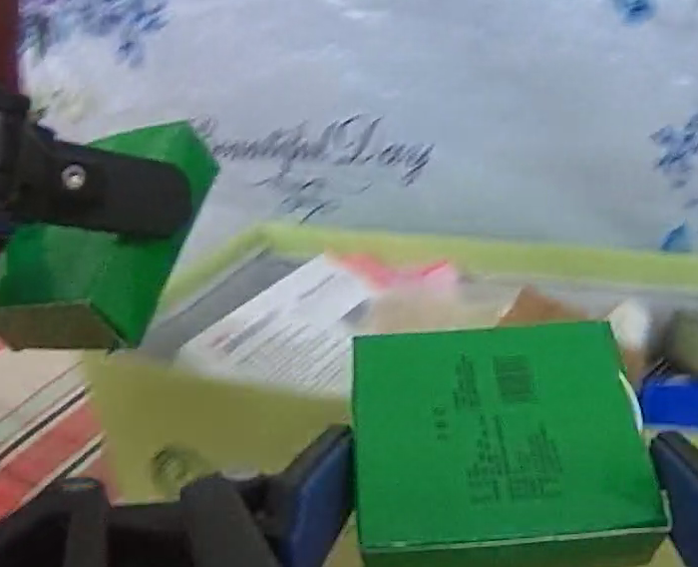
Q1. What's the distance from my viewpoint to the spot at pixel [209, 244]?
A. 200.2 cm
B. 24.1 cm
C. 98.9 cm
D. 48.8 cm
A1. D

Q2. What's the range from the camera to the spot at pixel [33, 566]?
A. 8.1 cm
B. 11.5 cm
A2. A

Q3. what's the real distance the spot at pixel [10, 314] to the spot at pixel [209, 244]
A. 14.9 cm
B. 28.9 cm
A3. B

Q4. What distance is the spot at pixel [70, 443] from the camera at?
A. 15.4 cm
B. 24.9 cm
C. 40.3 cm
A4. C

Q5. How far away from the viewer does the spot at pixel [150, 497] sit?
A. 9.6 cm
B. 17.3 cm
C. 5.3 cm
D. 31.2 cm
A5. D

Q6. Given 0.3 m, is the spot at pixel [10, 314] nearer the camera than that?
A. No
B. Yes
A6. B

